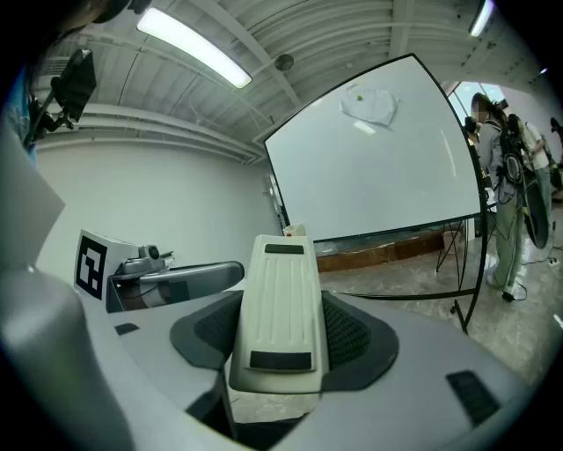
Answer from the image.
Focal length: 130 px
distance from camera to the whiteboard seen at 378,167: 0.56 m.
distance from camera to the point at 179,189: 1.58 m.
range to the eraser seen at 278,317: 0.07 m.
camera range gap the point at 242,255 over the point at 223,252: 0.31 m.
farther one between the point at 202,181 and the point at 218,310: The point at 202,181.
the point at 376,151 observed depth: 0.54 m.
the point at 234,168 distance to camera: 2.51 m.
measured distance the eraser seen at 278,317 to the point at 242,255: 2.45 m.
